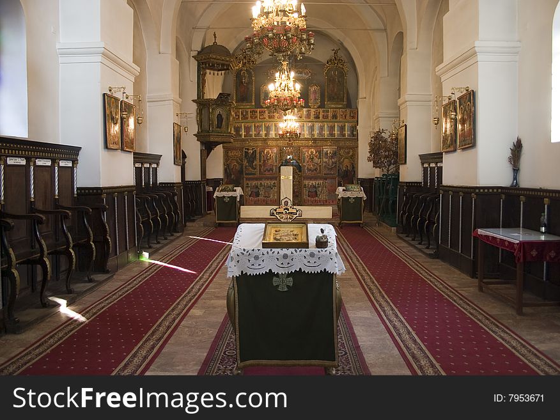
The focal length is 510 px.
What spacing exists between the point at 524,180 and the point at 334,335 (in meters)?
4.87

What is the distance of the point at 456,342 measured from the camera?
4.85 metres

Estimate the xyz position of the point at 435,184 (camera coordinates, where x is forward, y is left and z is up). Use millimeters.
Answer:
(12042, -3638, 600)

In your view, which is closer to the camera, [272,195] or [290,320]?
[290,320]

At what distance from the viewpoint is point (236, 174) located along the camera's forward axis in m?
24.1

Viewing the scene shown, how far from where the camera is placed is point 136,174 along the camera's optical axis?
38.6ft

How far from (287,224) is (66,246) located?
139 inches

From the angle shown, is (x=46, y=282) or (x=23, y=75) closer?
(x=46, y=282)

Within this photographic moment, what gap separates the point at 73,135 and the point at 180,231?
231 inches

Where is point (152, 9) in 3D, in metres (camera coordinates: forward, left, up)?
(13.20, 3.28, 5.14)

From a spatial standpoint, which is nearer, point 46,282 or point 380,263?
point 46,282

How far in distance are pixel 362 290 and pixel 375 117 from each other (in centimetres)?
1325

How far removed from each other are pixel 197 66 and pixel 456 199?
12.3m

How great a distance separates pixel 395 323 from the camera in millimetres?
5487

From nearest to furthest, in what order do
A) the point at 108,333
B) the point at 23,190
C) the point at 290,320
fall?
1. the point at 290,320
2. the point at 108,333
3. the point at 23,190

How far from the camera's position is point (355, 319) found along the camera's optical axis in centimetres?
569

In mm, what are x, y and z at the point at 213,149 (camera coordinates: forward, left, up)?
(21425, 2787, 2507)

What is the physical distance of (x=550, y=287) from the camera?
6.28m

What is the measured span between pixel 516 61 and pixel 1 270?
7.37 meters

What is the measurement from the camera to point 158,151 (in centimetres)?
1401

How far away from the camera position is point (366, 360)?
14.4ft

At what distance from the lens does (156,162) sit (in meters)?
13.4

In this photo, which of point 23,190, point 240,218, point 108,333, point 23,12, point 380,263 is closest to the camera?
point 108,333
